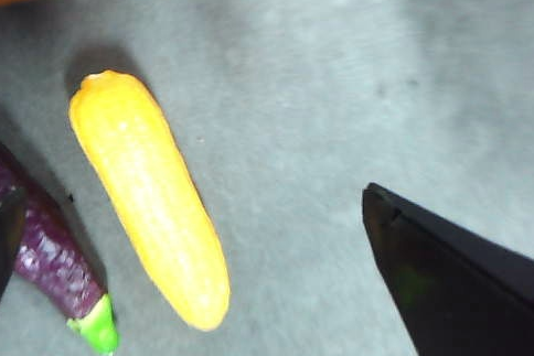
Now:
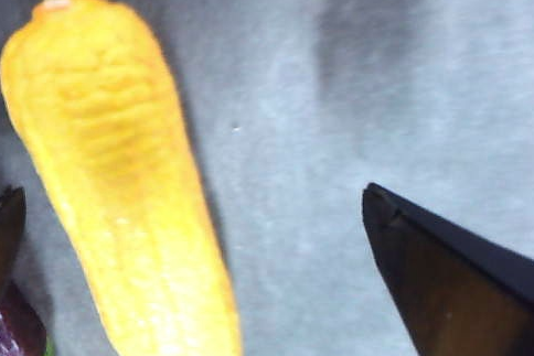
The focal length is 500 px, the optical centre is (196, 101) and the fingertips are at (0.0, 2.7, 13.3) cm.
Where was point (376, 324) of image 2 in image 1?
[313, 257]
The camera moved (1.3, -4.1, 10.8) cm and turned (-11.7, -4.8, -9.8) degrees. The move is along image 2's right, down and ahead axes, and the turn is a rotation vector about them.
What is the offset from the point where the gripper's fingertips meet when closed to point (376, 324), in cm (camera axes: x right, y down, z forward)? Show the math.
In image 1: (313, 257)
Lens distortion: small
With the camera's turn undone = (313, 257) rotated by (11.7, 4.8, 9.8) degrees = (332, 173)
Shift in y = 173 − 324 = -151 px
Pixels from centre = 173 − 101 = 72 px
Depth = (focal length × move down − pixels from centre × move ahead) ÷ shift = (500 × (-4.1) − 72 × 10.8) ÷ (-151) = (-2050 − 777.6) ÷ (-151) = -2827.6 ÷ (-151) = 18.7 cm
Right of the camera = (x − centre x) × depth ÷ focal length = (376 − 196) × 18.7 ÷ 500 = 6.7 cm
Down from the camera = (y − centre y) × depth ÷ focal length = (324 − 101) × 18.7 ÷ 500 = 8.3 cm
From the fingertips = (right, down, depth) − fingertips = (6.7, 8.3, 18.7) − (0.0, 2.7, 13.3) = (6.7, 5.6, 5.4) cm
Between the fingers? no
